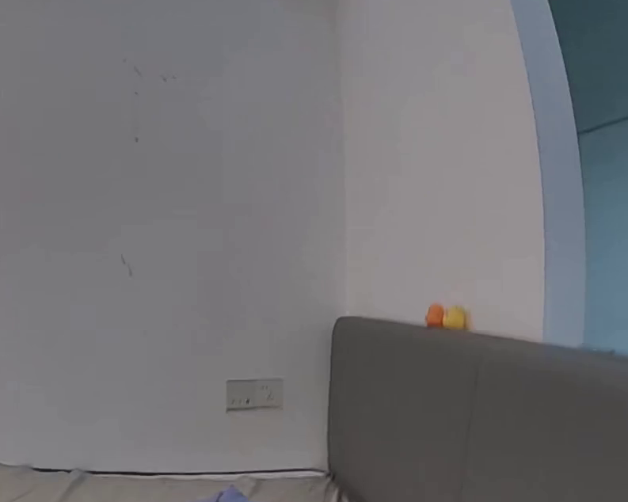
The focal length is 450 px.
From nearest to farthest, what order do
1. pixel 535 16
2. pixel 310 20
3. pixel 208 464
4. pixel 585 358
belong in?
pixel 585 358 → pixel 535 16 → pixel 208 464 → pixel 310 20

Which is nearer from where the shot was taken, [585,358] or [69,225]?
[585,358]

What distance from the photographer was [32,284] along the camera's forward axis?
3.777 ft

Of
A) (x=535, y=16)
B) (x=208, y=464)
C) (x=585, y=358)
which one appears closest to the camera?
(x=585, y=358)

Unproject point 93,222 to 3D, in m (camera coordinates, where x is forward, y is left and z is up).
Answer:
(1.233, 0.651, 0.104)

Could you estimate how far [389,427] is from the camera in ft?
3.174

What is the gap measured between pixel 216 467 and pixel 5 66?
150.5 centimetres

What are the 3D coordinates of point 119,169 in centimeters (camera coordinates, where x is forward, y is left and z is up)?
(127.5, 57.9, 26.4)

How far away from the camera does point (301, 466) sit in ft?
4.410

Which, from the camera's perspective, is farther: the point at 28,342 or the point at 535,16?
the point at 28,342

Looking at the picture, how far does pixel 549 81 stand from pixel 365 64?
2.425ft

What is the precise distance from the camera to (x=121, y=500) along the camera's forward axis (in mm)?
1025

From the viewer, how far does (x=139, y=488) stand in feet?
3.685

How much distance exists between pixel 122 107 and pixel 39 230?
0.467 m

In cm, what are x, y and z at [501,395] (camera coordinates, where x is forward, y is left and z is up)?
(64.1, -29.8, -20.8)

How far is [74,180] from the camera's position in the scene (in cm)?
122.7

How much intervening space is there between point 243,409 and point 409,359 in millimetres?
625

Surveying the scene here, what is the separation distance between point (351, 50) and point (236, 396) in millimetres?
1206

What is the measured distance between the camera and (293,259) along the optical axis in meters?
1.412

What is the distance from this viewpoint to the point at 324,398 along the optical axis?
1.393 m

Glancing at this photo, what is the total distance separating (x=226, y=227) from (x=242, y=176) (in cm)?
17.0

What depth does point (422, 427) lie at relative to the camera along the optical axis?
2.740 feet

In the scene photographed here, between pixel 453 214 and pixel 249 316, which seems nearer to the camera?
pixel 453 214
